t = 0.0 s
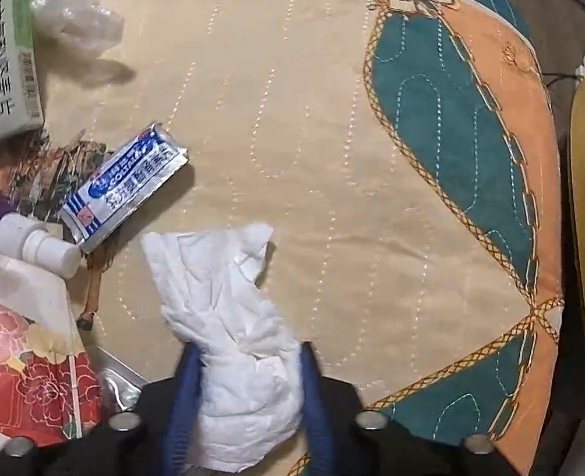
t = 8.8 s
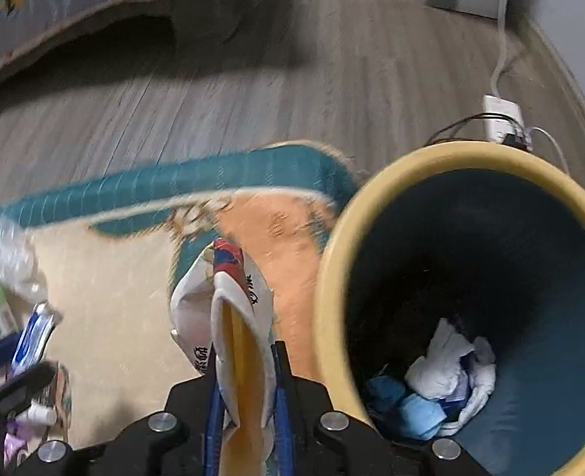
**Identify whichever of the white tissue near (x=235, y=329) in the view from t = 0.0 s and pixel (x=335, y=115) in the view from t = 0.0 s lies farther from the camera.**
It's pixel (x=335, y=115) in the view from t = 0.0 s.

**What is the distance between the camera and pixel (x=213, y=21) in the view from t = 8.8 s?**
About 29.3 inches.

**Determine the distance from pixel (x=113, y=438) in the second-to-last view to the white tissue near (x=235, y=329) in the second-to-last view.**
Around 2.3 inches, point to point.

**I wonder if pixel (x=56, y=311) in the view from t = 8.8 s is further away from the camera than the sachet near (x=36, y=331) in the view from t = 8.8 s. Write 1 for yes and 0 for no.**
1

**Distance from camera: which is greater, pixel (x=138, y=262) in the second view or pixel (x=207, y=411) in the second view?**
Pixel (x=138, y=262) in the second view is deeper.

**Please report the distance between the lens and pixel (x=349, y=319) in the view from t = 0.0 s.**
Close to 4.9 inches.

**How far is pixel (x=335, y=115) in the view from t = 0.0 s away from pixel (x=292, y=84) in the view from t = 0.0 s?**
Roughly 0.9 inches in a straight line.

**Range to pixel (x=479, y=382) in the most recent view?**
Its depth is about 14.6 inches.

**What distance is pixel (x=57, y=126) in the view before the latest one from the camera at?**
Depth: 5.6 inches.

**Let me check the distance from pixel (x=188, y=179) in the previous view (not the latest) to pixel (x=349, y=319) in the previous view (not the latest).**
About 3.2 inches, straight-line.

